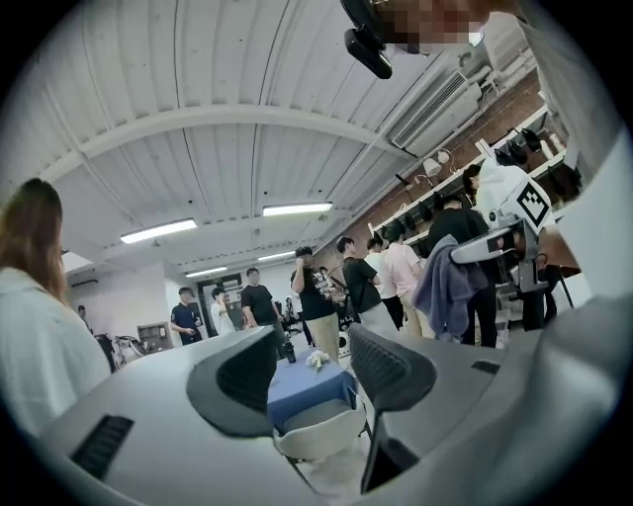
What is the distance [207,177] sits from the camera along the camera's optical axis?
5.075 ft

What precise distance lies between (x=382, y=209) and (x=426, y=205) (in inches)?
54.87

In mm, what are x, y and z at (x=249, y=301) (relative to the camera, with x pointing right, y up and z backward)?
(-1013, -754, -2174)

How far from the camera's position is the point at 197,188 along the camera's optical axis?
1618 mm

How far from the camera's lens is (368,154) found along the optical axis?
200.9cm

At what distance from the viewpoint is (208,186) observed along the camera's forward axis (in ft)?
5.528

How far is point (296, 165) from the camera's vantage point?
1923 millimetres

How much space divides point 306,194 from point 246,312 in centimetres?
229.6

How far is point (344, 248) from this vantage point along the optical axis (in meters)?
1.674

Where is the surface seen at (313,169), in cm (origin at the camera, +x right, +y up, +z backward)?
(-2.1, 129.6, -210.1)

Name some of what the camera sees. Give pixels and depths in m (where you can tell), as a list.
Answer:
- table (297, 387): 0.764 m
- chair (316, 435)

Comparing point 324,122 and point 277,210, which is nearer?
point 324,122

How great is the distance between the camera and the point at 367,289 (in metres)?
1.491

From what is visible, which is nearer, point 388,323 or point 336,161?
point 388,323

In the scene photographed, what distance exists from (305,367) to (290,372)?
0.124 m

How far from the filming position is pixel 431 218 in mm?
1633

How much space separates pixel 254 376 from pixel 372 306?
1603mm

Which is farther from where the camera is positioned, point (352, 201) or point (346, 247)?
point (352, 201)
